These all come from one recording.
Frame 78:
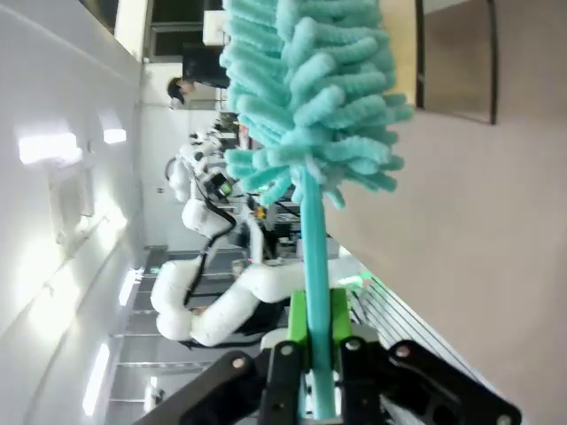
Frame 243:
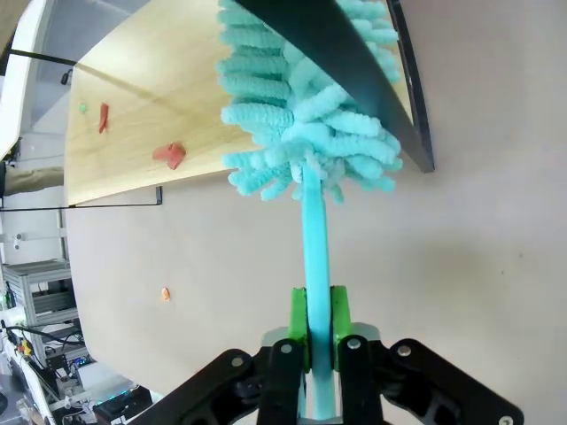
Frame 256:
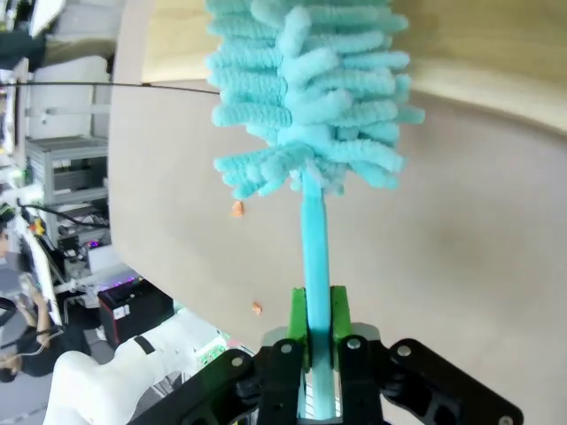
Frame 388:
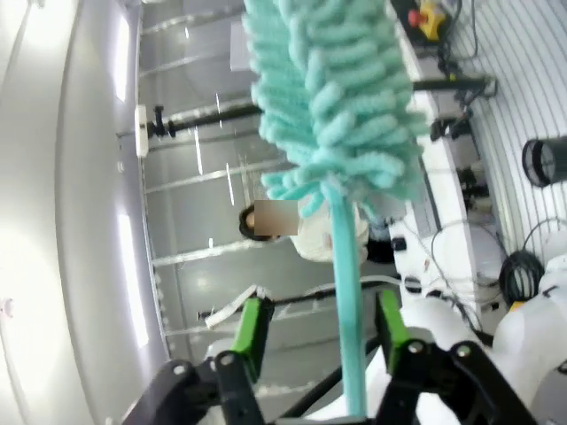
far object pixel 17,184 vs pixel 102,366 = Pixel 102,366
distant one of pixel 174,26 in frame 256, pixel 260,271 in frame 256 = Pixel 260,271 in frame 256
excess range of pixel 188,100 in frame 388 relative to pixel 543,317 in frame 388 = 2474 mm
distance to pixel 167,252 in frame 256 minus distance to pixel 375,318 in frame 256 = 212 mm
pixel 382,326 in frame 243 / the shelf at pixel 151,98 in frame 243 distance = 324 mm
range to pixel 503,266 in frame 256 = 247 mm
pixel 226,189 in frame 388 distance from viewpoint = 2537 mm
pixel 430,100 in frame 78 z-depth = 514 mm
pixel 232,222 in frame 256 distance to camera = 437 mm
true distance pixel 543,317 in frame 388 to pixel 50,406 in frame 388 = 1923 mm
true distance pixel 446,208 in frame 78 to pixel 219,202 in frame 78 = 731 mm
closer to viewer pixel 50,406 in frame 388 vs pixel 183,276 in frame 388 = Pixel 50,406 in frame 388
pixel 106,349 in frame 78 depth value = 3190 mm
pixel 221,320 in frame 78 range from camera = 968 mm
